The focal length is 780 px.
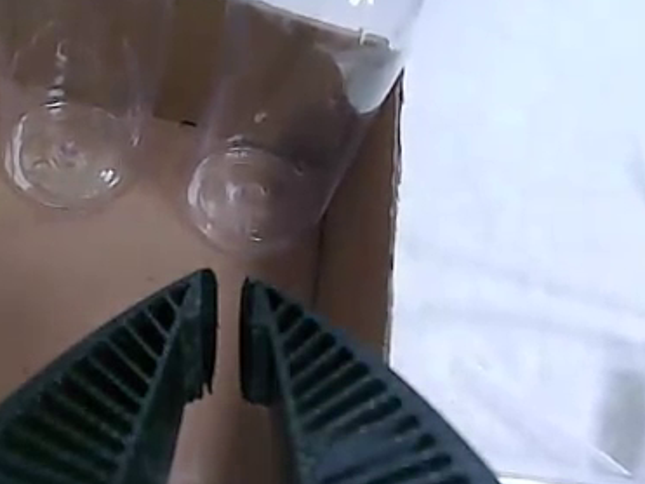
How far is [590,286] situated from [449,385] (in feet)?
0.241

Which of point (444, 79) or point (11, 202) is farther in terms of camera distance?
point (444, 79)

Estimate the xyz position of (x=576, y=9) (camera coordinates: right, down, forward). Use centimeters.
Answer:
(12.0, -11.0, 38.0)

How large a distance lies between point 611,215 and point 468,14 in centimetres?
11.2

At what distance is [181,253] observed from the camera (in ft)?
0.764

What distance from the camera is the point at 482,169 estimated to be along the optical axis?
296 mm

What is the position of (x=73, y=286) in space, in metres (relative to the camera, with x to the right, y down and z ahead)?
(-0.070, 0.012, 0.216)

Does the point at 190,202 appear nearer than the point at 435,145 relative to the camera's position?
Yes

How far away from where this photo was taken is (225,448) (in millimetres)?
203

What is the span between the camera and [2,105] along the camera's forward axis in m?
0.205

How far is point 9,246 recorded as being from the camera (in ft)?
0.709

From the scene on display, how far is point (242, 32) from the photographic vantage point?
6.95 inches

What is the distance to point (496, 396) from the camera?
0.787 ft

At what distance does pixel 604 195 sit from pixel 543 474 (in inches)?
4.84

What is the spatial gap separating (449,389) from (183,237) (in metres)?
0.091

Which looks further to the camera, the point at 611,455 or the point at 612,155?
the point at 612,155

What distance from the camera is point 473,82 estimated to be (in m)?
0.325
